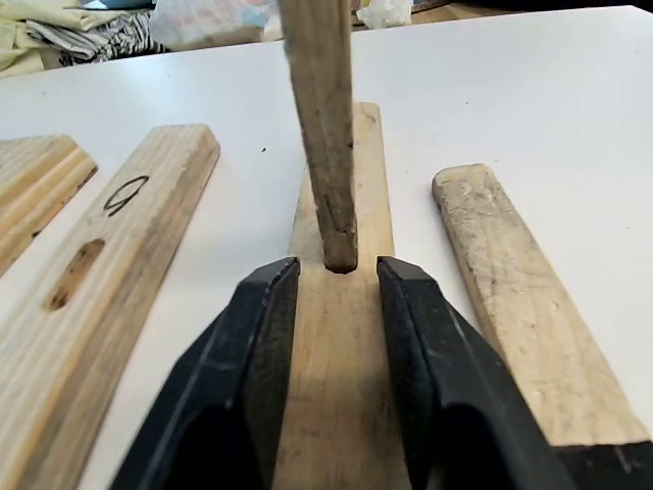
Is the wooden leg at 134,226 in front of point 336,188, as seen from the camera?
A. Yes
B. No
B.
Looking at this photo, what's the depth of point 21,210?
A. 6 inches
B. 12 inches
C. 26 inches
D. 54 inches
A.
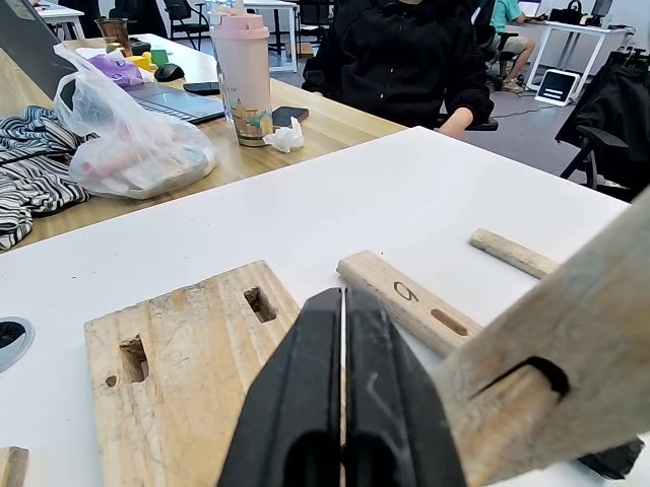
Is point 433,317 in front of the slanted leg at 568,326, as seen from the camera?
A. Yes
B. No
B.
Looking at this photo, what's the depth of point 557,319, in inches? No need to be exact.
3 inches
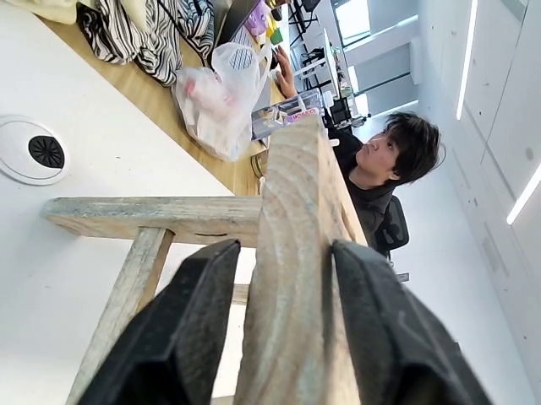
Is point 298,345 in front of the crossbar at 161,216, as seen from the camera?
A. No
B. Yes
B.
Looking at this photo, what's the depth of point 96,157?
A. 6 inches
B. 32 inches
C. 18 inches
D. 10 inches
D.
